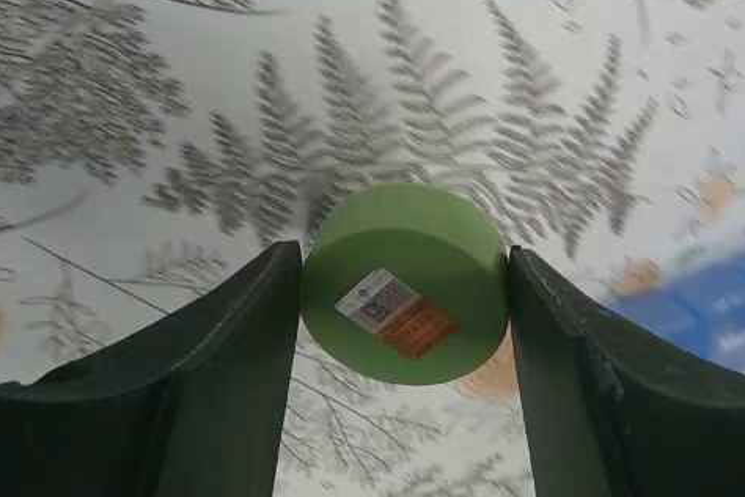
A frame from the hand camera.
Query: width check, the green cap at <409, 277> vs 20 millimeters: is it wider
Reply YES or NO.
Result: YES
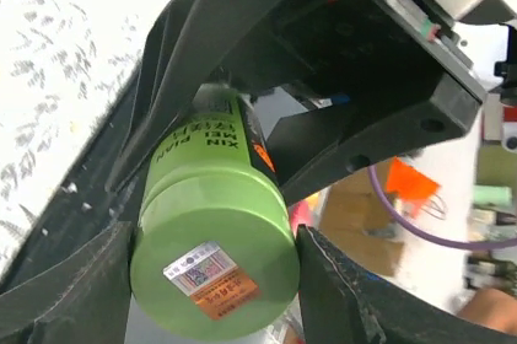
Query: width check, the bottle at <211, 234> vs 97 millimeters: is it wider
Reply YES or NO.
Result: NO
